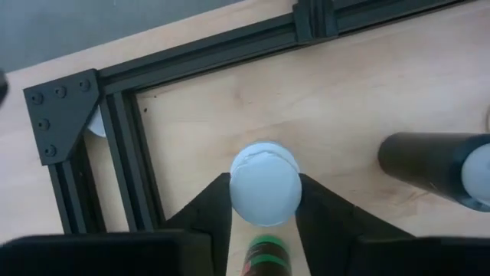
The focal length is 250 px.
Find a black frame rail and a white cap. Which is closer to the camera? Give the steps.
Black frame rail: at (63, 100), depth ≈ 18.2 cm
White cap: at (264, 169), depth ≈ 8.9 cm
Depths: 8.9 < 18.2
Closer to the camera: white cap
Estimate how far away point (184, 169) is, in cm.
19.9
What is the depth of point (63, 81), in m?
0.182
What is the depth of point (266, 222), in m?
0.088
